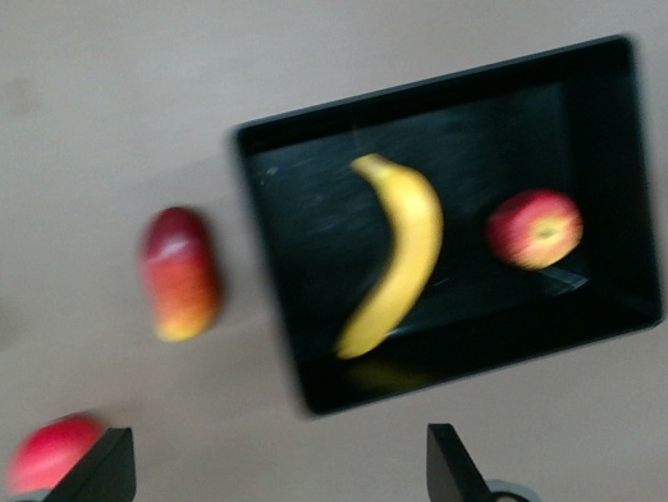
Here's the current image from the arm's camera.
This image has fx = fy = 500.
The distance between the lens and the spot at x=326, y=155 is 47 centimetres.
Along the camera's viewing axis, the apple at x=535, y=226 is 44 centimetres out.
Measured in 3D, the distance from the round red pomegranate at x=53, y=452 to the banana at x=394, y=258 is 36 centimetres.
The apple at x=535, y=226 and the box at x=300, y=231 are 21 centimetres apart.
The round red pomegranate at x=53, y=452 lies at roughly 43 centimetres from the camera.
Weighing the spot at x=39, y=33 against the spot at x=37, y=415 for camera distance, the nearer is the spot at x=39, y=33.
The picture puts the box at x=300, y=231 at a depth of 48 centimetres.
